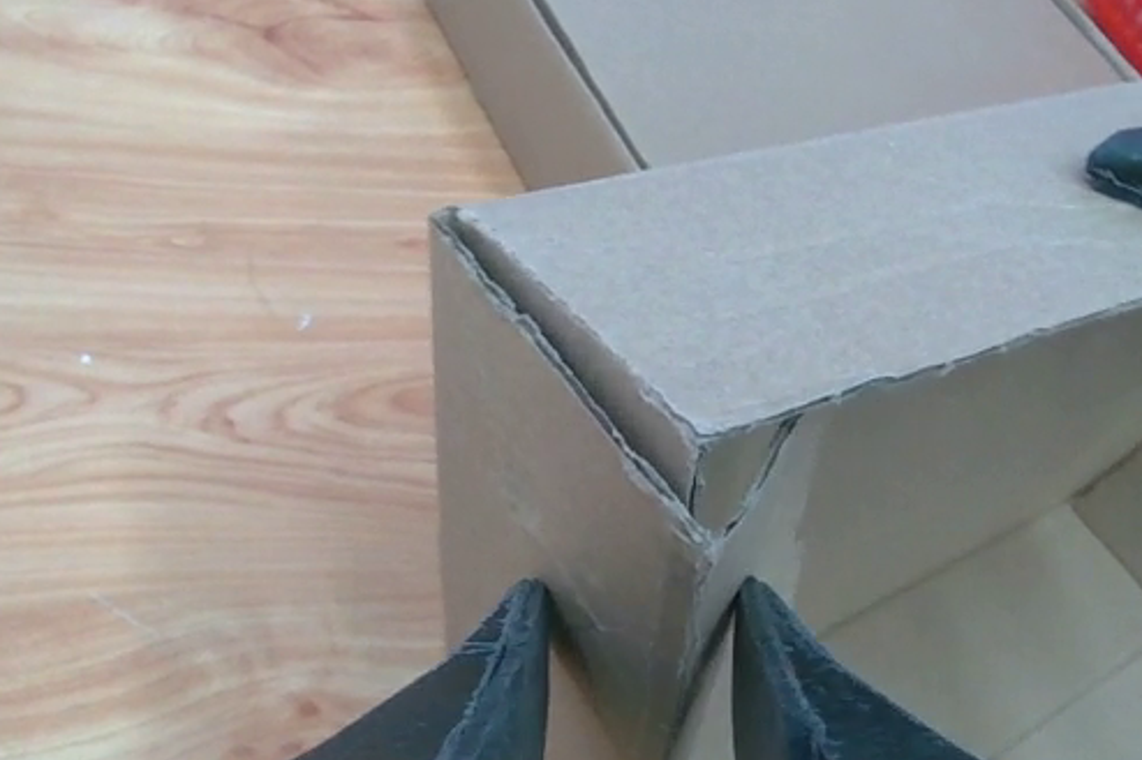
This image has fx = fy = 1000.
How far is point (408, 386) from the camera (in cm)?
32.2
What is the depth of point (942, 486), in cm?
27.5
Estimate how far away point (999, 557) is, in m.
0.342
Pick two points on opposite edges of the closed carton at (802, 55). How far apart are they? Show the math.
Real span ≈ 28.6 cm
Opposite edges: (456, 55), (1117, 55)
Span in pixels = 1117 − 456 = 661 px
